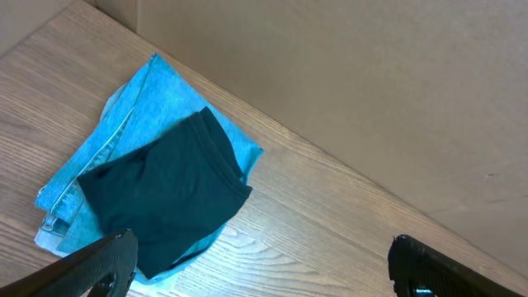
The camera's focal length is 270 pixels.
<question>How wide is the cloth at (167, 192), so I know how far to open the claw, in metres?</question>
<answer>0.192 metres.</answer>
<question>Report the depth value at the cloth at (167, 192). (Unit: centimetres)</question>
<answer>33.1 centimetres.</answer>
